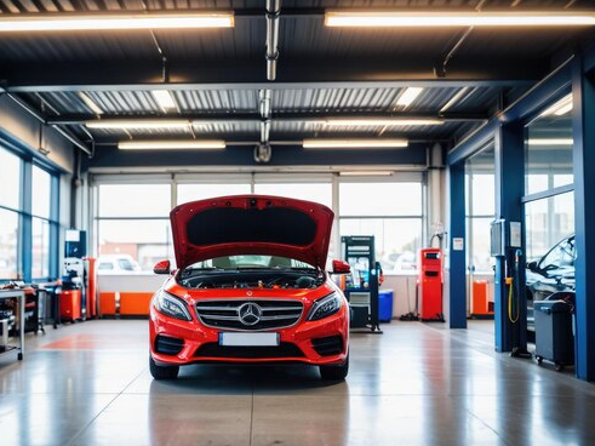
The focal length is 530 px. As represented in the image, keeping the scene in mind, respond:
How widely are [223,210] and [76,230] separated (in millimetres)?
6981

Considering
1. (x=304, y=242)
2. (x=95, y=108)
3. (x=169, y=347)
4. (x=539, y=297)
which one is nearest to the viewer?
(x=169, y=347)

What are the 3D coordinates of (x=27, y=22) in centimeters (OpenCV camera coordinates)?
(-273, -203, 523)

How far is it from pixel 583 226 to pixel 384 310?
20.1 ft

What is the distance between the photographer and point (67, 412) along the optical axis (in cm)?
369

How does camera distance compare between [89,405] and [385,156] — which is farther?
[385,156]

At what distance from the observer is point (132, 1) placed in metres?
5.45

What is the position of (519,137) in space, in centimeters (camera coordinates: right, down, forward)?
(316, -122, 779)

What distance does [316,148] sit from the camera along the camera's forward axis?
40.1ft

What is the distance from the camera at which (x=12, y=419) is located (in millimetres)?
3488

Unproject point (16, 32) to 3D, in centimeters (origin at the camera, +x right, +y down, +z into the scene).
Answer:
(-328, -223, 602)

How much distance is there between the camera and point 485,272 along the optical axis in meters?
12.4

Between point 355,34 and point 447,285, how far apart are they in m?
5.89

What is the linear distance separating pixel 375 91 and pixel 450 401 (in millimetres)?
5571

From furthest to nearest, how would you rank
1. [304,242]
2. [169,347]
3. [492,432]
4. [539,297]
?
[539,297] > [304,242] > [169,347] > [492,432]

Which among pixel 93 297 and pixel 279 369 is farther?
pixel 93 297

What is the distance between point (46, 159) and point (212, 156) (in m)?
3.56

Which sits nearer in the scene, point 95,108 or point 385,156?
point 95,108

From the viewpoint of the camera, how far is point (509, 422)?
3.63m

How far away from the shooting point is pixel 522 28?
245 inches

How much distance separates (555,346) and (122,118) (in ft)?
24.0

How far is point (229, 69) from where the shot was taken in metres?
7.11

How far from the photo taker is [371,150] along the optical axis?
12.4 meters
